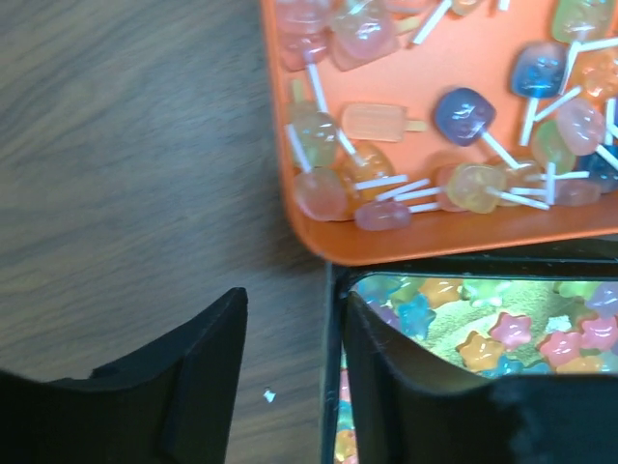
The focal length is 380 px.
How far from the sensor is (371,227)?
0.514 feet

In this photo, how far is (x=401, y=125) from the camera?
15.9 centimetres

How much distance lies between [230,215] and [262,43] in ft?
0.244

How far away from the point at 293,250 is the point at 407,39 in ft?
0.339

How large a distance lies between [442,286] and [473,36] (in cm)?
10.9

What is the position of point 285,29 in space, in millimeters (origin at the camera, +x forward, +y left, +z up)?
(141, 11, 77)

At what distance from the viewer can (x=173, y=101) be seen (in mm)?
159

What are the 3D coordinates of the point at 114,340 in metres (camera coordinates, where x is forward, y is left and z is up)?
(0.193, 0.104, -0.055)

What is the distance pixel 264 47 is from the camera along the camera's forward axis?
0.153m

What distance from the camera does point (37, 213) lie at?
17.2 cm

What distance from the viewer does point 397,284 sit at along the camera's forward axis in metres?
0.176

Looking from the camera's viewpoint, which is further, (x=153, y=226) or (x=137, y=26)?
(x=153, y=226)

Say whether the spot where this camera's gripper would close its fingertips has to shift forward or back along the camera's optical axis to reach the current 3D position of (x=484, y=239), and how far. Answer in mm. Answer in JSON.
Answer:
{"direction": "back", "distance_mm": 19}

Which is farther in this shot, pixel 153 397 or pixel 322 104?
pixel 322 104

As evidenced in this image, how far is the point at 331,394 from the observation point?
151 millimetres

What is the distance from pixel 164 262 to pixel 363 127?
11.2 centimetres

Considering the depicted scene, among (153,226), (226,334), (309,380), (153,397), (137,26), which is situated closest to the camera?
(153,397)

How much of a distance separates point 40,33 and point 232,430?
0.212 m

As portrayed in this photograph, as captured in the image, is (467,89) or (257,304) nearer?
(467,89)

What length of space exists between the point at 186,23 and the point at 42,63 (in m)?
0.063

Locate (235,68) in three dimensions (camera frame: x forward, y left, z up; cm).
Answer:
(15.5, 3.3, 6.9)

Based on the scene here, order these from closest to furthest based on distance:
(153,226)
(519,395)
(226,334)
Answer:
(519,395) → (226,334) → (153,226)

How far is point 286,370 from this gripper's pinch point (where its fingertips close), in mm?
72

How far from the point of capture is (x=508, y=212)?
0.155m

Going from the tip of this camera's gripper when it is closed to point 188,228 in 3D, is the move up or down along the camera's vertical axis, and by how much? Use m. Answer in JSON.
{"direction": "up", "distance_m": 0.027}

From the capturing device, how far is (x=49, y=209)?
172 mm

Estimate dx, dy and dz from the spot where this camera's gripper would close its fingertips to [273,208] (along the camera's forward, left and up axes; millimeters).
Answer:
(26, 11, 37)
